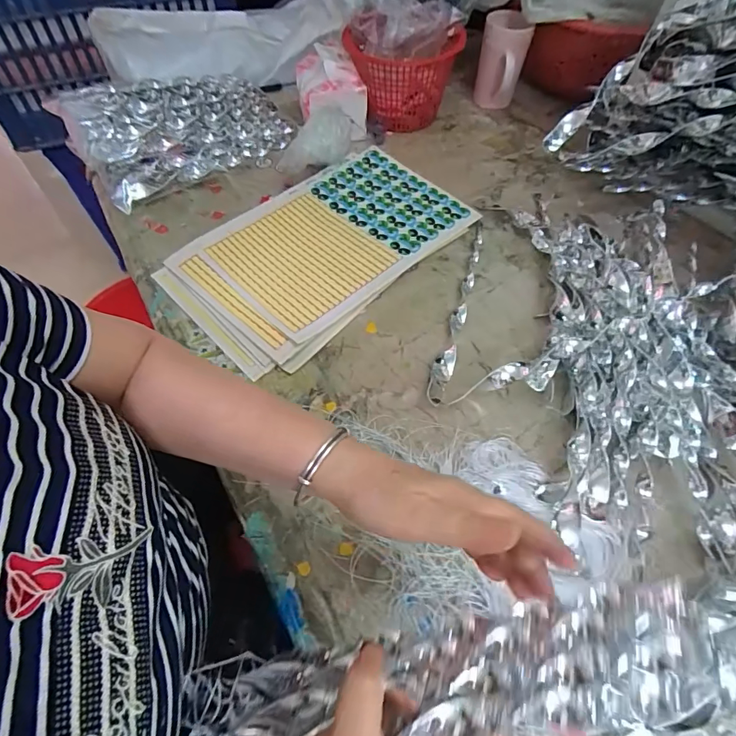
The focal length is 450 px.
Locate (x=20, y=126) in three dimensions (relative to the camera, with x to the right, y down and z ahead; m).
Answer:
(-0.799, -0.556, 1.033)

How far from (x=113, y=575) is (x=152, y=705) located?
69 millimetres

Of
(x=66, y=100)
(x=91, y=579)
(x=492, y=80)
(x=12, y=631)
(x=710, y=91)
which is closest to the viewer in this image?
(x=12, y=631)

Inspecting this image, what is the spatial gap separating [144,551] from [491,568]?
0.223 metres

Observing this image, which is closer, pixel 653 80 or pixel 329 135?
pixel 653 80

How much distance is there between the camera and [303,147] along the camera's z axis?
0.637 metres

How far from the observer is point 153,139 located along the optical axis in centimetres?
63.2

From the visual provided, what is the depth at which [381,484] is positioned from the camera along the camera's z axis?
26.4cm

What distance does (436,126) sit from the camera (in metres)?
0.764

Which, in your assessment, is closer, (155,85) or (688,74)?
(688,74)

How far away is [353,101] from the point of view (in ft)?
2.210

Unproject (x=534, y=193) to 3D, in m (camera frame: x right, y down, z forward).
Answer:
(0.247, -0.259, 0.665)

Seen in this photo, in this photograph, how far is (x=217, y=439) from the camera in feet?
0.981

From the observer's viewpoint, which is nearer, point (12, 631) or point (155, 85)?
point (12, 631)

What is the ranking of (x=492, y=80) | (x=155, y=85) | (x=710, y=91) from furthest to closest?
1. (x=492, y=80)
2. (x=155, y=85)
3. (x=710, y=91)

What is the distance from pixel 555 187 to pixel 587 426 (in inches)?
16.27

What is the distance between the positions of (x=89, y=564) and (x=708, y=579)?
44.5cm

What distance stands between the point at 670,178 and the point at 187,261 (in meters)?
0.670

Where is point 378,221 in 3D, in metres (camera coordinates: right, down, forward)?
(0.014, -0.200, 0.613)

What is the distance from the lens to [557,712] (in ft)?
0.667

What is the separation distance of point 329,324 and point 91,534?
1.076 ft

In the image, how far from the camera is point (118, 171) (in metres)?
0.633

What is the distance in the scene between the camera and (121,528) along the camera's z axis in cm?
25.7
